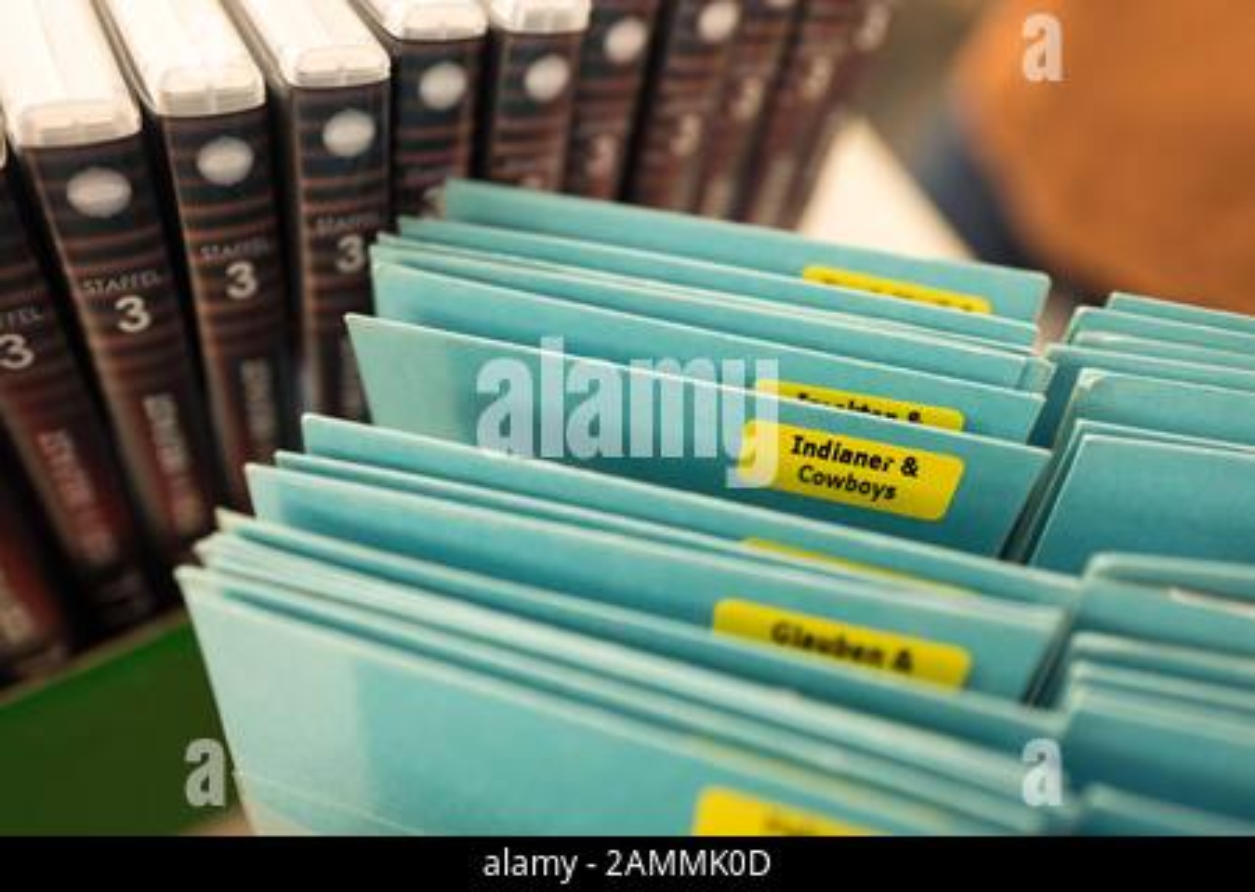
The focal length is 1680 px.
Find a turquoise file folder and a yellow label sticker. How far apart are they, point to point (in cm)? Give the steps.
Turquoise file folder: pixel (718, 413), depth ~ 37.8 cm
Yellow label sticker: pixel (843, 642), depth ~ 34.8 cm
Gap in the image plane ~ 5.4 cm
Depth gap = 37.8 - 34.8 = 3.0 cm
Total distance = sqrt(gap in the image plane**2 + depth gap**2) = sqrt(5.4**2 + 3.0**2) = 6.2 cm
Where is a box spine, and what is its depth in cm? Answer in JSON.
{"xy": [135, 330], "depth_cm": 42.5}
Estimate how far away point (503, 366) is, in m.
0.388
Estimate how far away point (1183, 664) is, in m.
0.334
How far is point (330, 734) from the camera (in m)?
0.370
